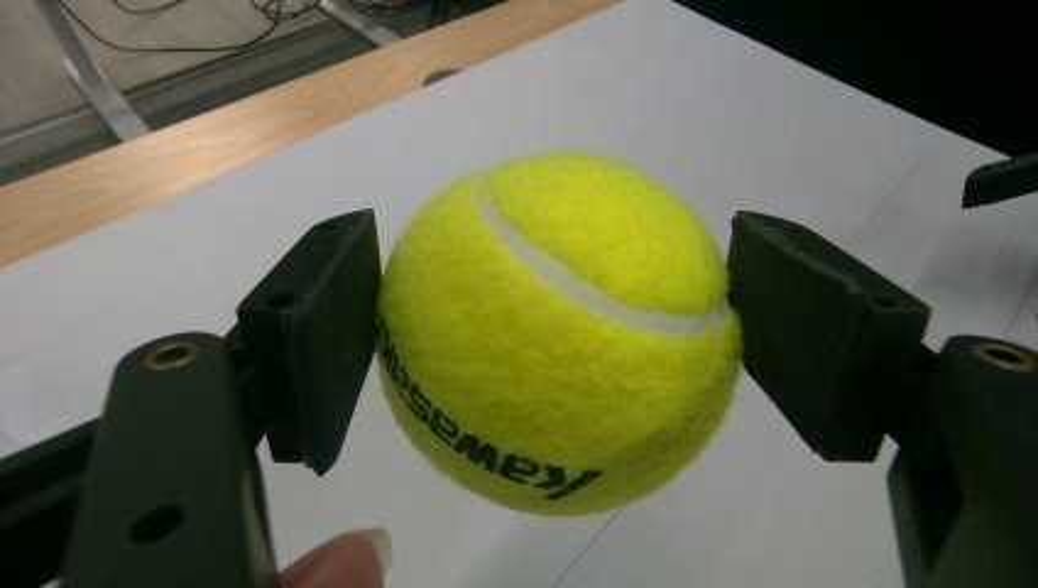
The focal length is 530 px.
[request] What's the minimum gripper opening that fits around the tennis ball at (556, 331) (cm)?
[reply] About 6.0 cm.
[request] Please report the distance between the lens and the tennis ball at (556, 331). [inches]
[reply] About 2.9 in.
